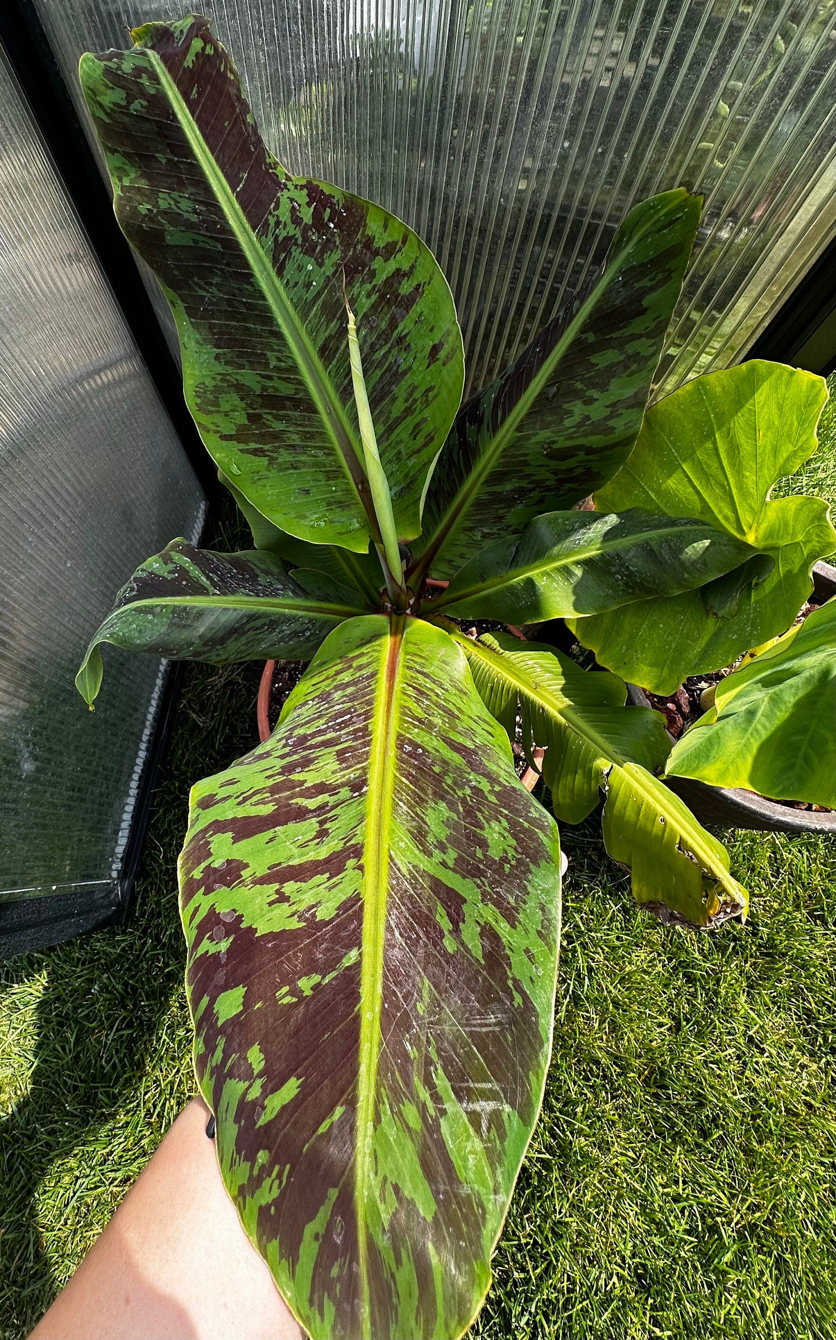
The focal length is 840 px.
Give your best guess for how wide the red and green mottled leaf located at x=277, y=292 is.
181 mm
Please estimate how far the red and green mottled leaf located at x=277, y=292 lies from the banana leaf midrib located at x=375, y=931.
441 mm
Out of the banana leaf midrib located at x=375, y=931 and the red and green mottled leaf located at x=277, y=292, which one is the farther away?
The red and green mottled leaf
